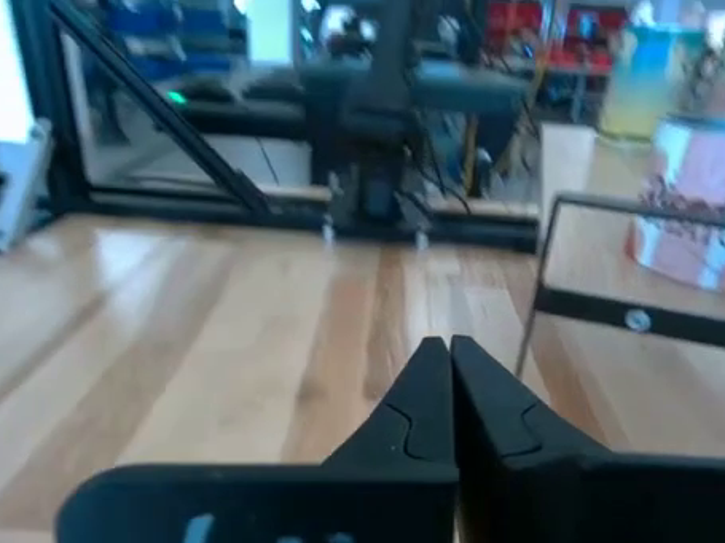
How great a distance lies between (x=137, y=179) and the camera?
689 millimetres

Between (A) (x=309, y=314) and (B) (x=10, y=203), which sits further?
(B) (x=10, y=203)

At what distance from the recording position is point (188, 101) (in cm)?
98.7

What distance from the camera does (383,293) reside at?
487 mm

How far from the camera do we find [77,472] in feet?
0.927

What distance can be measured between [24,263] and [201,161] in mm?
203

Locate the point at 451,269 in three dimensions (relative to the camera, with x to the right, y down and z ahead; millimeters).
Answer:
(96, -2, 542)

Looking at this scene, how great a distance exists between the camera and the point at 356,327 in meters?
0.432

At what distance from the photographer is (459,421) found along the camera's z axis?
0.080 m

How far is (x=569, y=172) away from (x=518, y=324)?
0.491 feet

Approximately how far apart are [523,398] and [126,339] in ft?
1.257

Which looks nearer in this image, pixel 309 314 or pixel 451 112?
pixel 309 314

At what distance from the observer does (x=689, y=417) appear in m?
0.344

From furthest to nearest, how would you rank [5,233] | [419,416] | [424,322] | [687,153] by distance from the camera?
1. [5,233]
2. [424,322]
3. [687,153]
4. [419,416]

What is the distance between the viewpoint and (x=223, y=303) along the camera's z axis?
1.497 feet

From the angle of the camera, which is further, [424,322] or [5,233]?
[5,233]

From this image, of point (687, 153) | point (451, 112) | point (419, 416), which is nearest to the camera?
point (419, 416)

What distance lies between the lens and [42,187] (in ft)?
1.963

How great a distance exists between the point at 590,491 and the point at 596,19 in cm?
490.0

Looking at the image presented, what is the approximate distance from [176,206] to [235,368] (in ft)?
1.044

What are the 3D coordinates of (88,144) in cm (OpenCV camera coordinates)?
(-31.9, -14.9, 61.0)

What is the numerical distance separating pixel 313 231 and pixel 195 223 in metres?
0.142

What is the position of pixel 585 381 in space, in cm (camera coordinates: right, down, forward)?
(16.9, 8.3, 37.8)
